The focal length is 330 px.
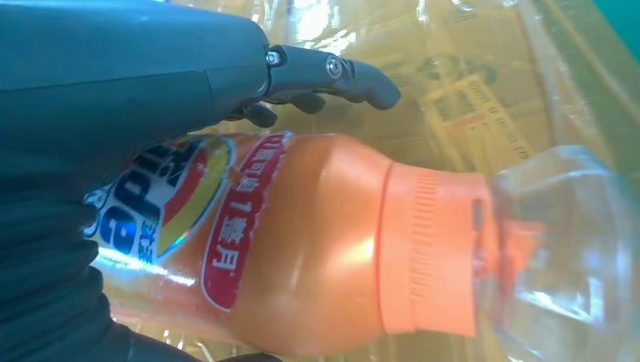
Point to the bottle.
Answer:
[249,249]

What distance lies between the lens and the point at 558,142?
14.5cm
